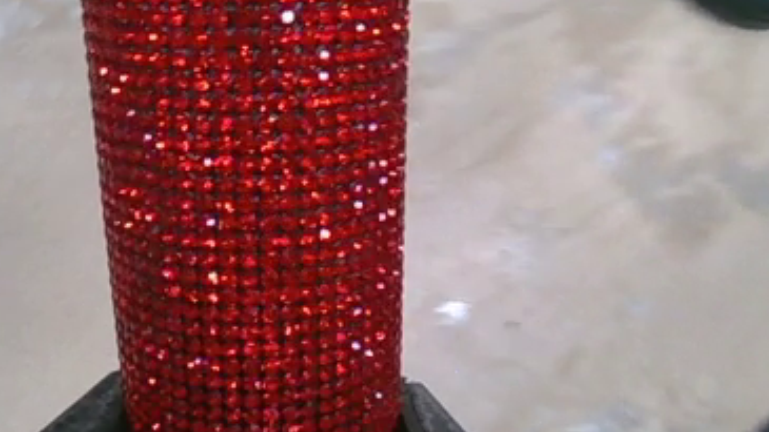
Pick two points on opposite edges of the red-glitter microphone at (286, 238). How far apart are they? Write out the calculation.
Physical size ≈ 3.6 cm
Edges: (108, 238), (401, 238)
Size in pixels = 401 - 108 = 293 px
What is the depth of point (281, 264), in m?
0.103
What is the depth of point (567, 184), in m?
0.309
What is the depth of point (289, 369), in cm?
10.8
